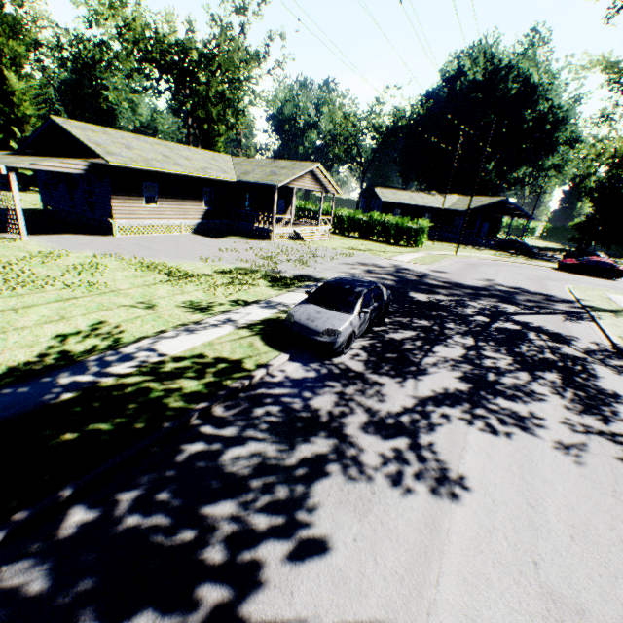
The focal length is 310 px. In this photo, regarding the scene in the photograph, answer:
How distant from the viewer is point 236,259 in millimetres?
18281

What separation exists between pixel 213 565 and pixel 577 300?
23.3 metres

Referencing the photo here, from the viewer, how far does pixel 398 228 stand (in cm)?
3412

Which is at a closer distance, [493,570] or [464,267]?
[493,570]

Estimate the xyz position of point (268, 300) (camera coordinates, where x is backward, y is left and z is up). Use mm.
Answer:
(-12102, 1683, 435)

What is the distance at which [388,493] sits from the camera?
189 inches

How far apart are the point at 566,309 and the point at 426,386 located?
562 inches

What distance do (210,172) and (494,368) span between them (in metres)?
23.6

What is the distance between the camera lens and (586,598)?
12.3 ft

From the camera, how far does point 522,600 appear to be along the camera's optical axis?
3.66m

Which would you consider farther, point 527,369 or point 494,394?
point 527,369

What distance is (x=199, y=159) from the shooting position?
2620 centimetres

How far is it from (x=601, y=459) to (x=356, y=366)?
204 inches

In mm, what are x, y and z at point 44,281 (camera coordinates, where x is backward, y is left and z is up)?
(-11367, 9751, 1083)

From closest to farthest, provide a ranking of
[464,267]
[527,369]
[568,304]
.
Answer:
[527,369]
[568,304]
[464,267]

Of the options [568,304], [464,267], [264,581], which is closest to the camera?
[264,581]

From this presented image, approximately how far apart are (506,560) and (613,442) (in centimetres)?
468

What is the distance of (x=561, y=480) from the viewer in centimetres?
545

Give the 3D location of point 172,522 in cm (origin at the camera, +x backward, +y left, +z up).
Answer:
(-402, 179, -272)

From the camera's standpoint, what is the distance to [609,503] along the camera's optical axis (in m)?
5.11

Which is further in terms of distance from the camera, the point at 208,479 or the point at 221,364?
the point at 221,364

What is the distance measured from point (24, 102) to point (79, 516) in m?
51.6

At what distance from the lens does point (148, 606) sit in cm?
321
